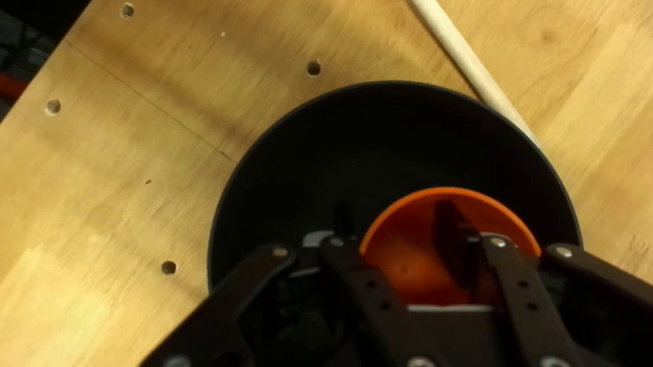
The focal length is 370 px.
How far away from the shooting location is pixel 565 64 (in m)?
0.240

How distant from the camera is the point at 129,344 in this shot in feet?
0.788

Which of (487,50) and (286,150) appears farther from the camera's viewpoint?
(487,50)

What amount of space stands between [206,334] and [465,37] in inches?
9.27

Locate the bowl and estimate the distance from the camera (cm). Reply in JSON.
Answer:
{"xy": [351, 133], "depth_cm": 21.0}

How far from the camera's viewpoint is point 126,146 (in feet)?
0.812

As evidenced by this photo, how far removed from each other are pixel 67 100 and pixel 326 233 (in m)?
0.195

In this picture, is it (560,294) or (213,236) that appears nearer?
(560,294)

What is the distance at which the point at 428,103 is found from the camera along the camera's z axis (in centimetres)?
18.4

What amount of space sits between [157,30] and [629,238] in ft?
1.086

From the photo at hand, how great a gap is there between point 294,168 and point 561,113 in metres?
0.173

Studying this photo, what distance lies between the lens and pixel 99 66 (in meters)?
0.251

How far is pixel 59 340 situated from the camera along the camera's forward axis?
242 mm

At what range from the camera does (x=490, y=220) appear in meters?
0.158

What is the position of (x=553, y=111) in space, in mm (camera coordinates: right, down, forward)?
(143, -47, 238)

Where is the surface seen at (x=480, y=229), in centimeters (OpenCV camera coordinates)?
(6.7, 1.9, 16.5)

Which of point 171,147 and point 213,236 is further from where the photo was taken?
point 171,147

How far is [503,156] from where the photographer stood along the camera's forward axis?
18.6 centimetres
